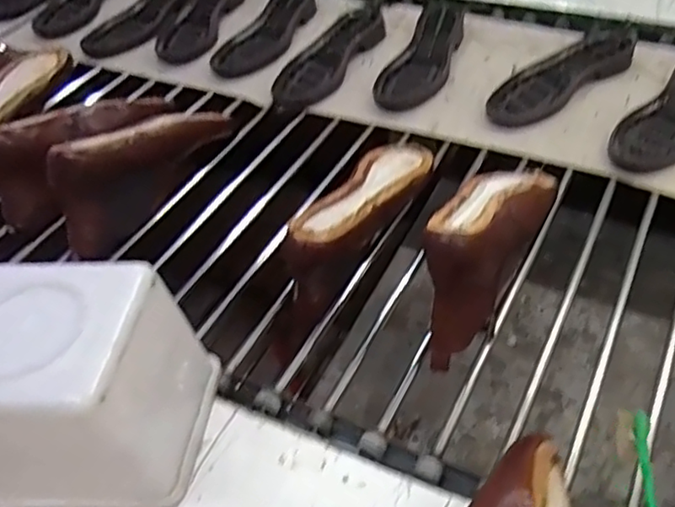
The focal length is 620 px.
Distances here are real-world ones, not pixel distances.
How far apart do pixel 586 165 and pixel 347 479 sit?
1.702 ft

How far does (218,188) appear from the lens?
0.88m

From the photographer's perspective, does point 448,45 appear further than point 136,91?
No

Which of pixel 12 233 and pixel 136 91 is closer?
pixel 12 233

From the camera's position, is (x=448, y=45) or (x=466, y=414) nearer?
(x=466, y=414)

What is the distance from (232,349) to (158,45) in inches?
27.48

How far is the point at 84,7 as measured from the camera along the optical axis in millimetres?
1346

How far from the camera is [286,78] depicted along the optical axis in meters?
1.02

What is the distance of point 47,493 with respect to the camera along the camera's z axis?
0.52 metres

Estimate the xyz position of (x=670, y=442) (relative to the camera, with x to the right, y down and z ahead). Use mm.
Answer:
(391, 223, 680)

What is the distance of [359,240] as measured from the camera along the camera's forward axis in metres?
0.71

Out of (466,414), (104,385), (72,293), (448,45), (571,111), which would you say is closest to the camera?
(104,385)

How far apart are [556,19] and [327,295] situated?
68.9cm

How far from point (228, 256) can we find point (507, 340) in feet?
1.25

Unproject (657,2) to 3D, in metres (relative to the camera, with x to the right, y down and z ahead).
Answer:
(0.536, -0.421, 0.971)

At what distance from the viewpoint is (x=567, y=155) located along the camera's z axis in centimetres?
80.7

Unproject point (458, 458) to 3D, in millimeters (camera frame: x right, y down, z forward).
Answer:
(142, 240, 711)

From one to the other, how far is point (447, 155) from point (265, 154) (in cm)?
26.4

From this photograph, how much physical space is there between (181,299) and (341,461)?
1.001 feet

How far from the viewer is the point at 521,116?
865mm

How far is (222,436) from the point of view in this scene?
0.57 meters

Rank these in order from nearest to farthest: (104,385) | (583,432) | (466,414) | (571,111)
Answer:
(104,385)
(583,432)
(466,414)
(571,111)

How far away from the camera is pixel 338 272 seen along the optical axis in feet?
2.34
